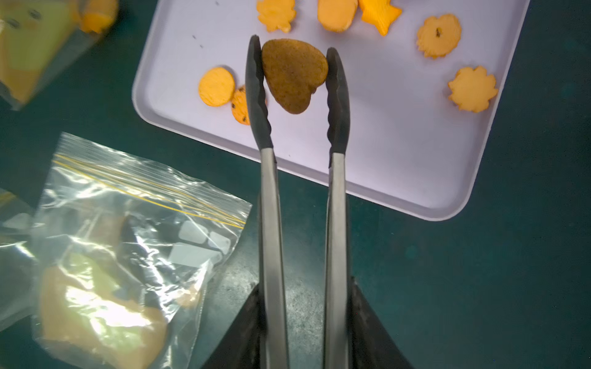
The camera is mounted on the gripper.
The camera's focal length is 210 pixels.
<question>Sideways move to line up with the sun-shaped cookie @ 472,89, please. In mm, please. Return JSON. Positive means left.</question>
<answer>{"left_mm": -166}</answer>
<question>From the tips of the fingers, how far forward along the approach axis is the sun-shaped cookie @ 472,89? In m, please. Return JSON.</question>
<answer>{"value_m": 0.159}</answer>
